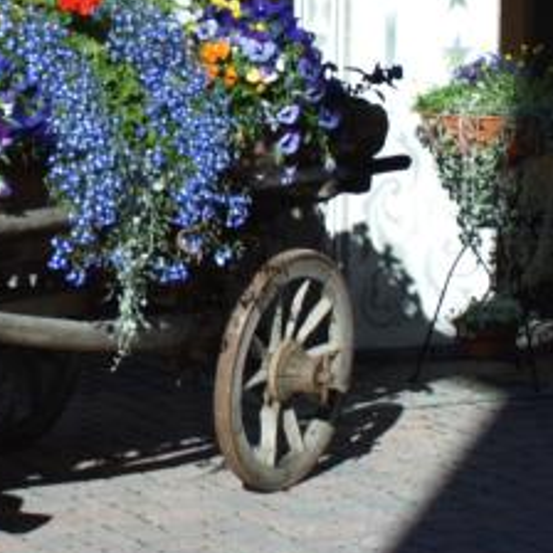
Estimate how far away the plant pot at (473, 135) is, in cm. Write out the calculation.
Endpoints: (429, 124), (507, 125)
Physical span ≈ 24.6 cm
Span in pixels = √((507 − 429)² + (125 − 124)²) = 78 px
Focal length ≈ 2960 px
Distance from the camera = focal length × physical span / span in pixels = 2960 × 24.6 / 78 = 933.5 cm
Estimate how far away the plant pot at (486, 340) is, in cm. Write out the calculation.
Endpoints: (456, 341), (516, 341)
Physical span ≈ 19.6 cm
Span in pixels = 516 − 456 = 60 px
Distance from the camera = focal length × physical span / span in pixels = 2960 × 19.6 / 60 = 966.9 cm
